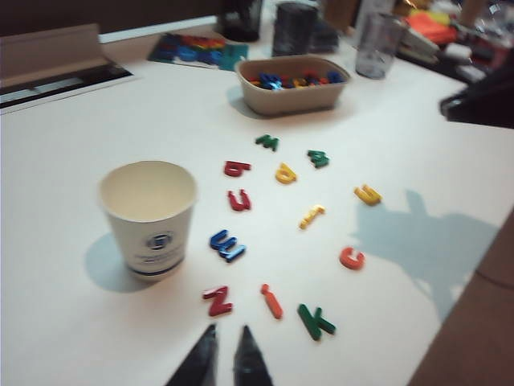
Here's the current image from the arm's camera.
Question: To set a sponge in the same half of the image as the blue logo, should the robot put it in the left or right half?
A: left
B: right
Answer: A

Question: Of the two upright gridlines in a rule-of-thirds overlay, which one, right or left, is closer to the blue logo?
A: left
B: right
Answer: A

